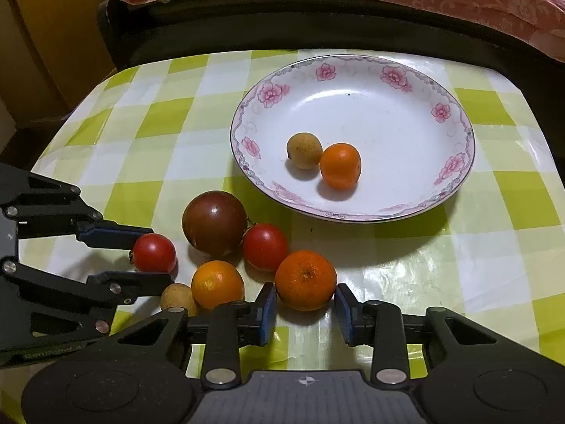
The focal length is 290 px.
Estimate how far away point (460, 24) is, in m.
0.24
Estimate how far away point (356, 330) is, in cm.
9.9
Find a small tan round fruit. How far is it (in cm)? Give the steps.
Location: (305, 149)
Endpoints: (301, 132), (308, 169)
Span in the image = √((308 - 301)² + (169 - 132)²) = 38 px
True span ≈ 2.6 cm
Distance from the camera = focal length · true span / span in the image = 290 · 2.6 / 38 = 19.8 cm
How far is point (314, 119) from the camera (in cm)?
23.7
